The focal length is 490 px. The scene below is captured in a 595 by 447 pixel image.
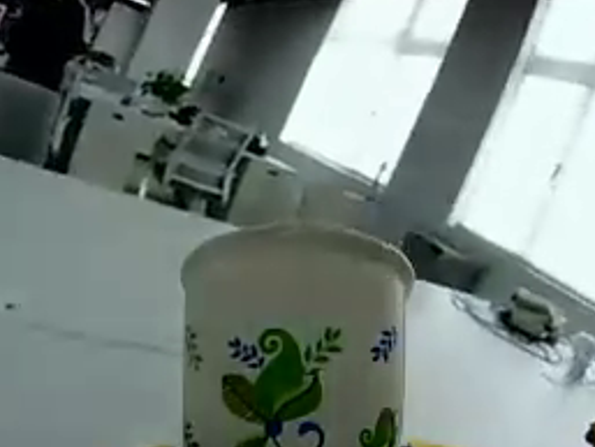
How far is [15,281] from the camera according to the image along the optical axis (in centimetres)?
47.8

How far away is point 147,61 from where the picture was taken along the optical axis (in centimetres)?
530.1

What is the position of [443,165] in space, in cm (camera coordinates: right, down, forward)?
(93.8, -37.5, 304.4)

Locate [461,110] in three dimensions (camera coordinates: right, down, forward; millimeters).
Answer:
(1075, -745, 3026)

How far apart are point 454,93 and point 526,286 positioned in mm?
1417

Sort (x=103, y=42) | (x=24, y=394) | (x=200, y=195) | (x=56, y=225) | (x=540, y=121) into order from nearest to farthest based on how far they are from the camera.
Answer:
1. (x=24, y=394)
2. (x=56, y=225)
3. (x=540, y=121)
4. (x=200, y=195)
5. (x=103, y=42)

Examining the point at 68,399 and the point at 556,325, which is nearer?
the point at 68,399

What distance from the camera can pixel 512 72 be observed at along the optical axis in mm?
2761

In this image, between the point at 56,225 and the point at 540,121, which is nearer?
the point at 56,225

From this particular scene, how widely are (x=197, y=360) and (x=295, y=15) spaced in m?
5.664

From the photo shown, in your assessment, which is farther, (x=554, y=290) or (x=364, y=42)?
(x=364, y=42)

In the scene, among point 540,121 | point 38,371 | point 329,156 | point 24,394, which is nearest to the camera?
point 24,394

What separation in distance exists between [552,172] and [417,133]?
3.526ft

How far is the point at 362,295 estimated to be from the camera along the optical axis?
107 mm

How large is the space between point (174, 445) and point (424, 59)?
11.776 feet

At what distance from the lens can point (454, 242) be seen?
2.818m

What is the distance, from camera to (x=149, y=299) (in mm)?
600

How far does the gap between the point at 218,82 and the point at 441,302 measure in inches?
205.66

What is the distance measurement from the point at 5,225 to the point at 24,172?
0.294 metres

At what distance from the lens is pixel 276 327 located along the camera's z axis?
3.99 inches

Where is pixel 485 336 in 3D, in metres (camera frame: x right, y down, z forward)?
(0.492, 0.294, 1.193)

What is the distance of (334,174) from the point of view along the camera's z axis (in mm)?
3895

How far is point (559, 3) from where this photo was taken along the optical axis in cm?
259.4
